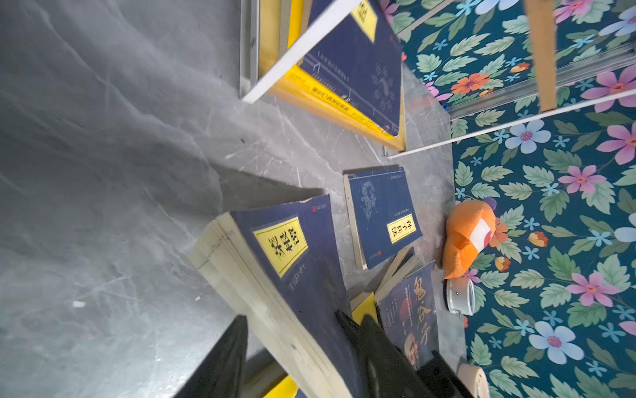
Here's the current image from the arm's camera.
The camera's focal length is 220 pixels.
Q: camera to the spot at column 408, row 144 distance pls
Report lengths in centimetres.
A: 48.1 centimetres.
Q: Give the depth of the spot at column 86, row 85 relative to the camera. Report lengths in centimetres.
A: 14.7 centimetres.
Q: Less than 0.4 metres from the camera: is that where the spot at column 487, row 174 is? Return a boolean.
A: False
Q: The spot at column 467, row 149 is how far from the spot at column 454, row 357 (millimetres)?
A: 575 millimetres.
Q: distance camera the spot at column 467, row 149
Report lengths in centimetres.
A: 72.6 centimetres.
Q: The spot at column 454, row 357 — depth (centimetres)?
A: 57.0 centimetres.
